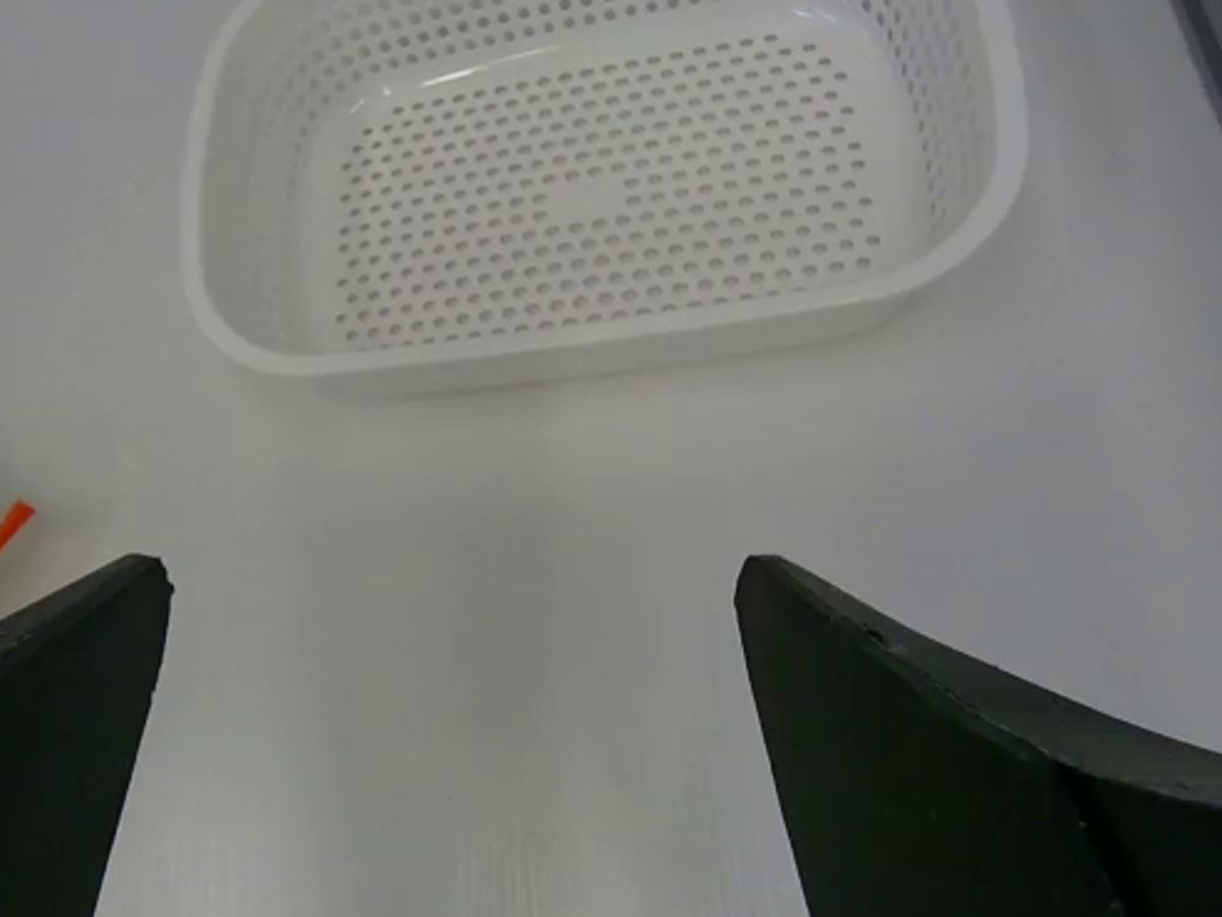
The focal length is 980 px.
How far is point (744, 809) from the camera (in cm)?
38.0
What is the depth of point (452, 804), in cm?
41.0
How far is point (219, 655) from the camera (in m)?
0.462
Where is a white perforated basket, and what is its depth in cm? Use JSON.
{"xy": [680, 112], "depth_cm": 49.6}
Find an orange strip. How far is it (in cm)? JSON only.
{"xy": [18, 514], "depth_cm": 47.4}
